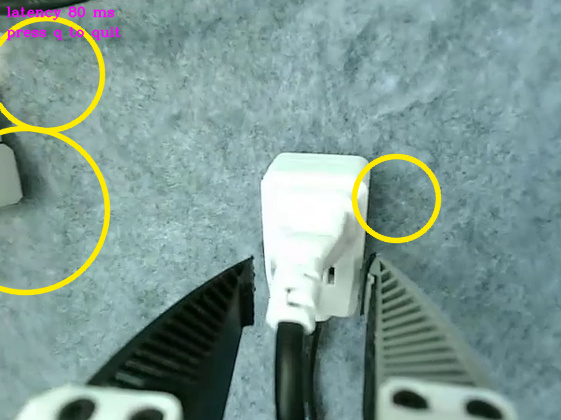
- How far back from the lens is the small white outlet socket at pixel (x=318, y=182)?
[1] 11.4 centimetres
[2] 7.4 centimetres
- 1
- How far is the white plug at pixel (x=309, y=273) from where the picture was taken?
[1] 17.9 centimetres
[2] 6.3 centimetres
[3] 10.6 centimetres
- 3
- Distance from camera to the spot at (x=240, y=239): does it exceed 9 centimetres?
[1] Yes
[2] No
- 1
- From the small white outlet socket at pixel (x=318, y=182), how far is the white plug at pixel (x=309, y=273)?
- 2.5 centimetres.
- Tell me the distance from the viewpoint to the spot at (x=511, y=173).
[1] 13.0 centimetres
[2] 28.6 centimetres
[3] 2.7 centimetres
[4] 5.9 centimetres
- 1
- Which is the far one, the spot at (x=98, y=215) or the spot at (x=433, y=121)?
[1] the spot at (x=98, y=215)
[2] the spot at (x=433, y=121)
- 1
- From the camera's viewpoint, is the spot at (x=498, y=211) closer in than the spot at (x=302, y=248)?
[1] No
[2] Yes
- 1
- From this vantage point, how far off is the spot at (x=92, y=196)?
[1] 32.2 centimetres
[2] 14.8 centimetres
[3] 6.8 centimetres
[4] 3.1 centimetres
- 2
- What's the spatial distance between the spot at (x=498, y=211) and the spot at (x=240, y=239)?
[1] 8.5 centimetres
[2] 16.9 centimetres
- 1
